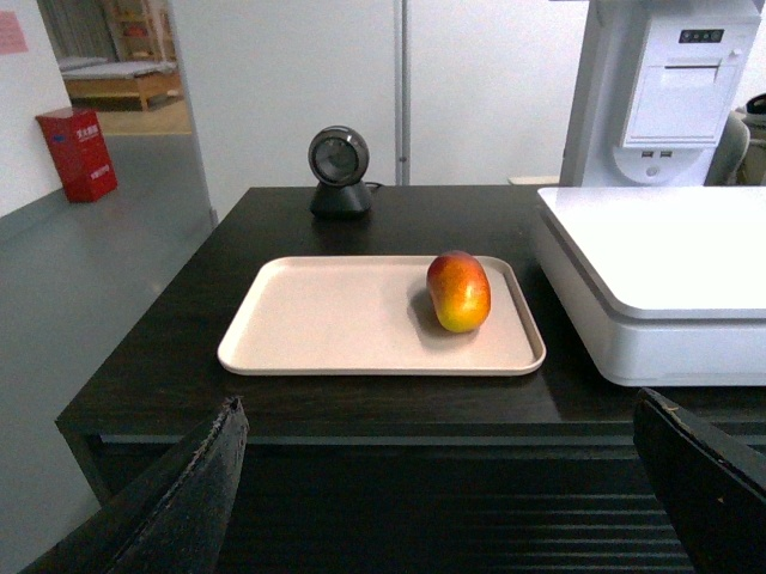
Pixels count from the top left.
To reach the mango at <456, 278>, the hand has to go right.
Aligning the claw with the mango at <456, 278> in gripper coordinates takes 0.053 m to the right and 0.151 m down.
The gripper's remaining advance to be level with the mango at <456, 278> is 0.337 m.
